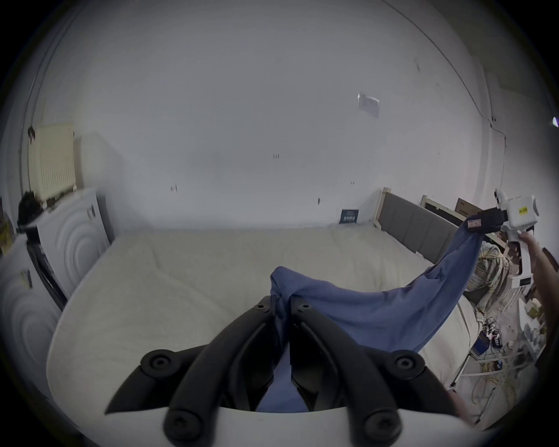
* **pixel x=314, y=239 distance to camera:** 39.4 inches
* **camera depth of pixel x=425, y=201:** 57.2 inches
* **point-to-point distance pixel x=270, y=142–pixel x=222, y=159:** 12.2 inches
